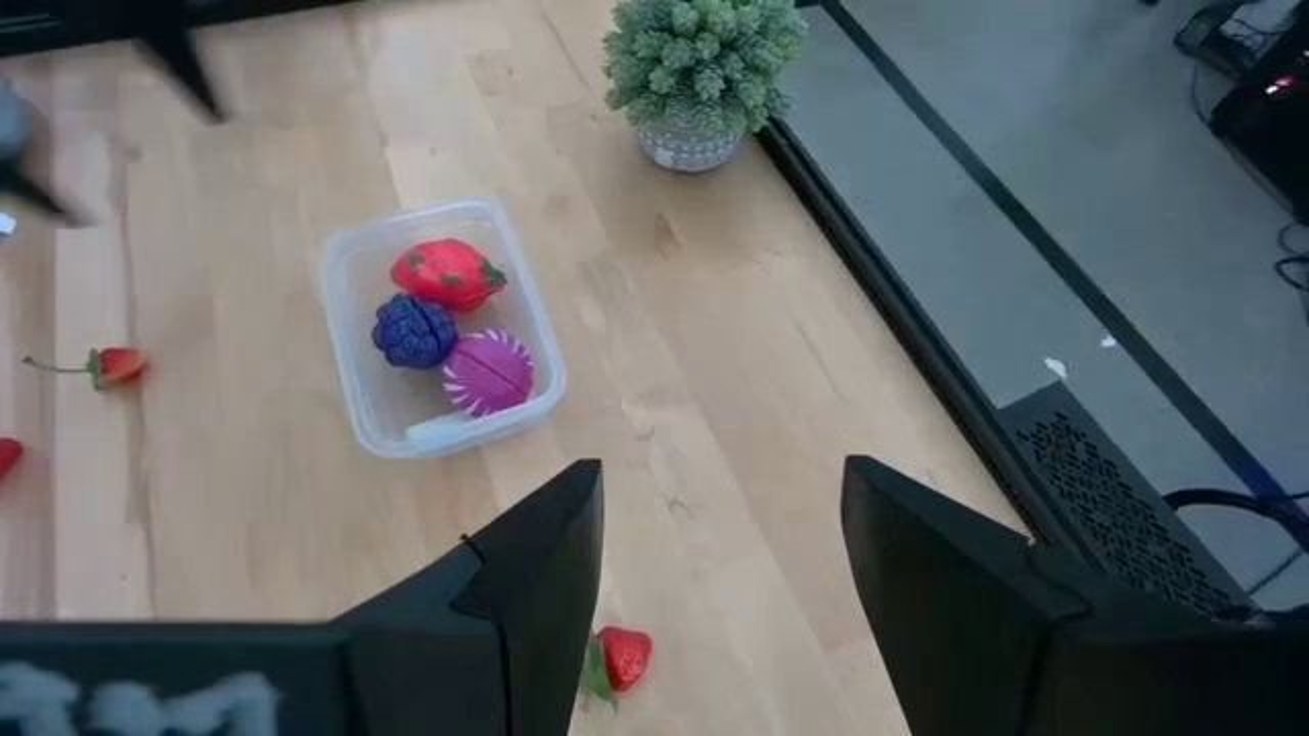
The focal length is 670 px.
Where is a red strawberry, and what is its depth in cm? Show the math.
Pixel: (624, 642)
Edges: (622, 629), (636, 682)
Span in the image = √((636 - 622)² + (682 - 629)²) = 55 px
Real span ≈ 2.7 cm
Depth = focal length · real span / span in the image = 670 · 2.7 / 55 = 32.9 cm
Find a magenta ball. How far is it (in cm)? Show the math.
Pixel: (487, 366)
Edges: (444, 385), (531, 356)
Span in the image = √((531 - 444)² + (385 - 356)²) = 92 px
Real span ≈ 5.5 cm
Depth = focal length · real span / span in the image = 670 · 5.5 / 92 = 40.1 cm
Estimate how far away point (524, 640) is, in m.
0.06
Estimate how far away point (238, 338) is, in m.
0.44
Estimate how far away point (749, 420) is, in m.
0.44
